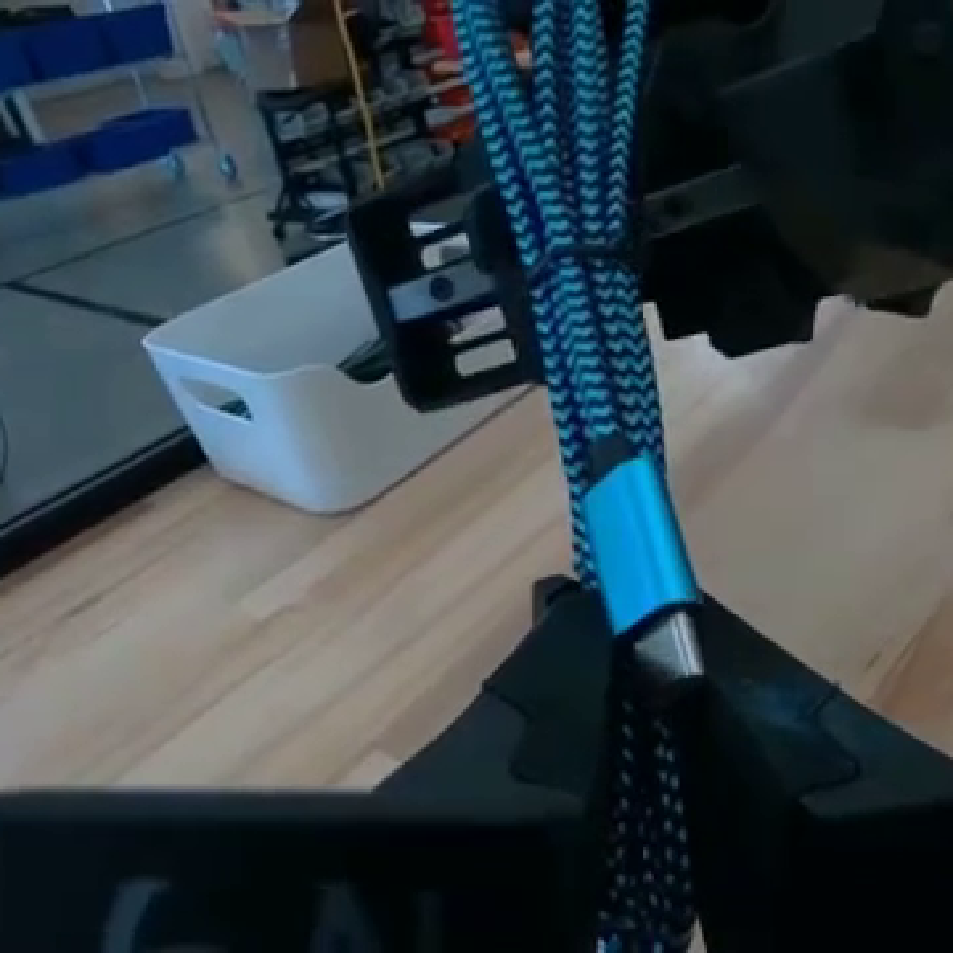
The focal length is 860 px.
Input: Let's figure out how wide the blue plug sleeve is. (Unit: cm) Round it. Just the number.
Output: 1
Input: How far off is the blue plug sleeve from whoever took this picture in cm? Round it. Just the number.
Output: 10
